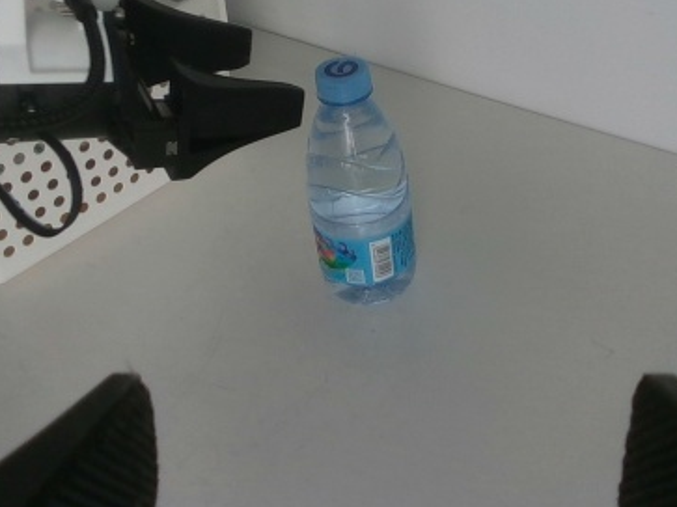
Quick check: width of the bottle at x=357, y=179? Roughly 60 mm.
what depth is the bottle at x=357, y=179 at Approximately 492 mm.
